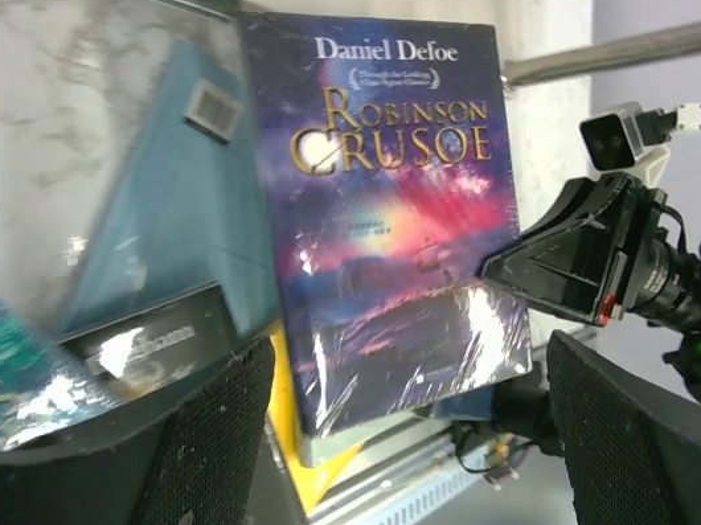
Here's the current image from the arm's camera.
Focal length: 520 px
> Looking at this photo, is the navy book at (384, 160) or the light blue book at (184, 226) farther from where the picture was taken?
I think the light blue book.
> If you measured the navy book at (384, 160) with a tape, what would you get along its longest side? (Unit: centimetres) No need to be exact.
I'd put the navy book at (384, 160) at 21 cm.
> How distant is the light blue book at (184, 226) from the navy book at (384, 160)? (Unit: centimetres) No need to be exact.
My estimate is 14 cm.
